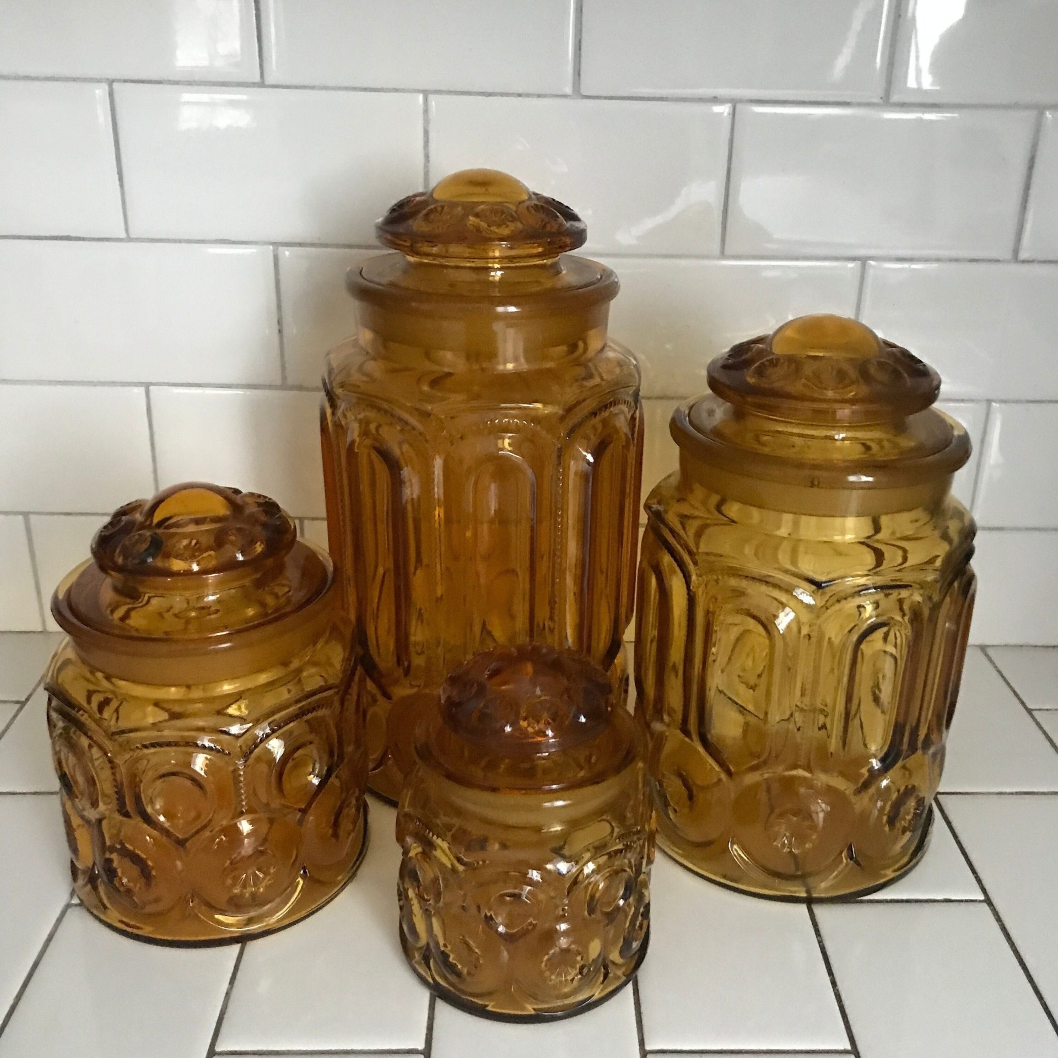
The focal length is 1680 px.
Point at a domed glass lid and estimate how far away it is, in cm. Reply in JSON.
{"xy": [527, 721], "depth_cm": 65.1}
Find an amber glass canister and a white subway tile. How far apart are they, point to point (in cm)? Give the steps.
Amber glass canister: at (479, 449), depth ≈ 72.5 cm
White subway tile: at (264, 161), depth ≈ 81.1 cm
Gap in the image plane ≈ 17.8 cm
Depth gap = 81.1 - 72.5 = 8.6 cm
Straight-line distance = sqrt(gap in the image plane^2 + depth gap^2) = sqrt(17.8^2 + 8.6^2) = 19.8 cm
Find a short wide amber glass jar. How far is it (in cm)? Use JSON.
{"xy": [805, 613], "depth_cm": 70.1}
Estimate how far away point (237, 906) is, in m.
0.70
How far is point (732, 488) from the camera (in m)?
0.70
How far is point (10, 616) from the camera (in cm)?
93.1
